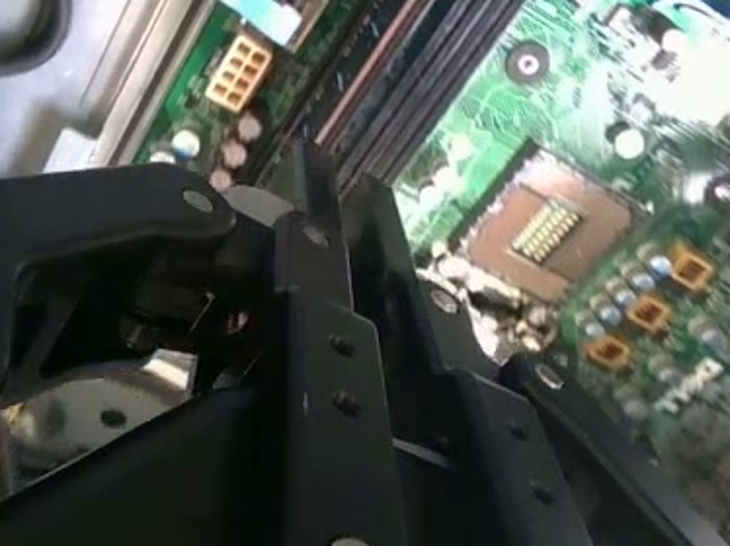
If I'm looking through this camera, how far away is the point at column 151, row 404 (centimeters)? roughly 28.2 cm
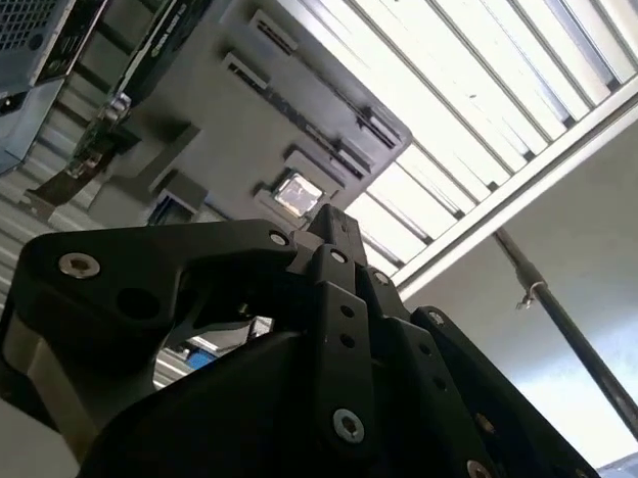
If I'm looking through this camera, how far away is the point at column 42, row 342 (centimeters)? roughly 6.8 cm
